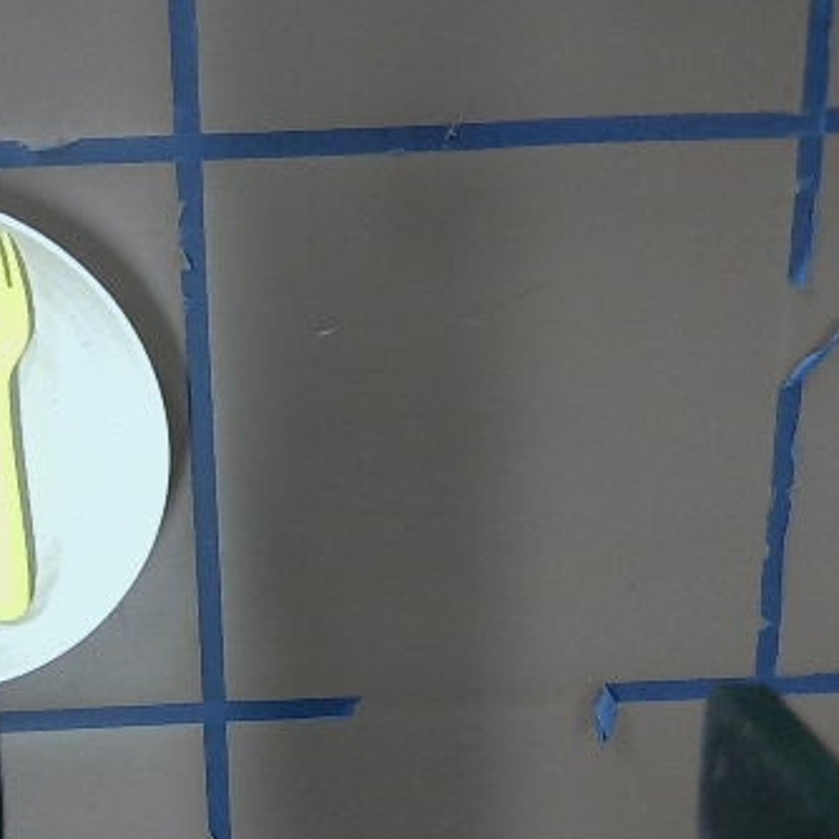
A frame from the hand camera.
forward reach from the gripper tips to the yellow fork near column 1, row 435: 0.299 m
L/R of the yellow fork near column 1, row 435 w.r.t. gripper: Left
